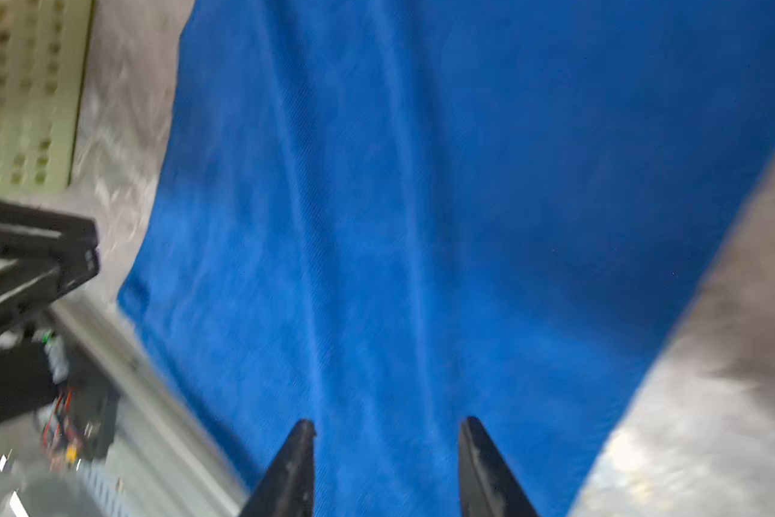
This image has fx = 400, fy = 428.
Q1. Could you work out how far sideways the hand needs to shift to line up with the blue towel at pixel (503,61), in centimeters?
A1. right by 4.4

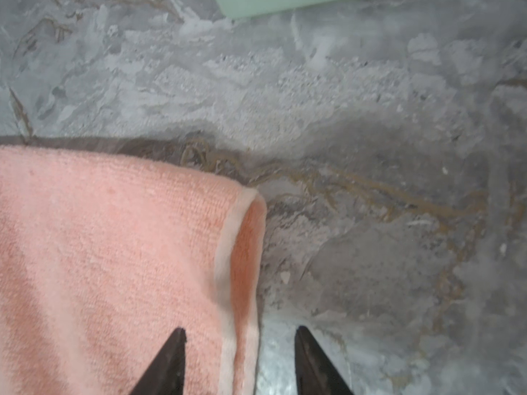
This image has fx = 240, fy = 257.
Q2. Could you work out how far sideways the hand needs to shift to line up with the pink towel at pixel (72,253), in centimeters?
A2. left by 10.6

